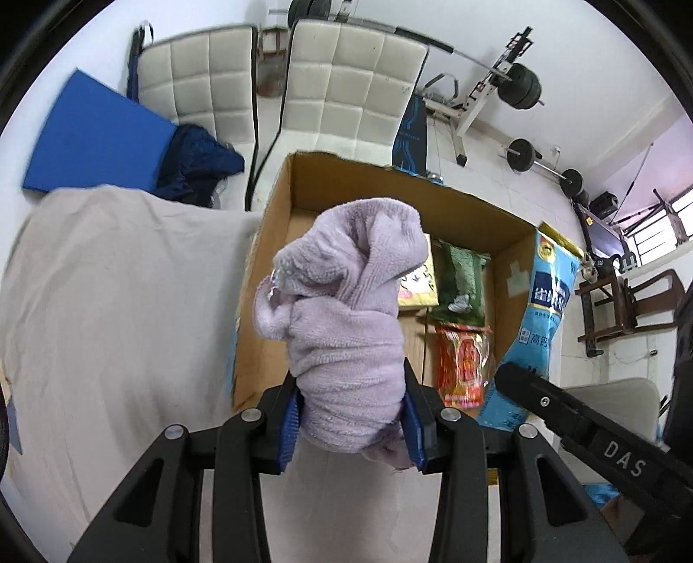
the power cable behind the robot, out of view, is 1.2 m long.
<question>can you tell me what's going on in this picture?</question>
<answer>a black gripper is holding a bundled towel over an open box with a few packets in it, in a room with chairs and gym equipment.</answer>
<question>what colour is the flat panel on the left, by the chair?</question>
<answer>bright blue</answer>
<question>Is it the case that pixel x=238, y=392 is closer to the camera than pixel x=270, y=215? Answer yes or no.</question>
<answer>yes</answer>
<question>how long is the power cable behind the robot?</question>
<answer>the power cable is 1.2 m long.</answer>
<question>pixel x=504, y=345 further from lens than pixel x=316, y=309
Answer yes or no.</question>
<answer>yes</answer>
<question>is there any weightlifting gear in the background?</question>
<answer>yes, there are barbells with weight plates back there.</answer>
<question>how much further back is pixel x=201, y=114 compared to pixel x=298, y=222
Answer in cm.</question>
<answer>25</answer>
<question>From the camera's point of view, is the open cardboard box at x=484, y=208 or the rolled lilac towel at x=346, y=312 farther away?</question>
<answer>open cardboard box</answer>
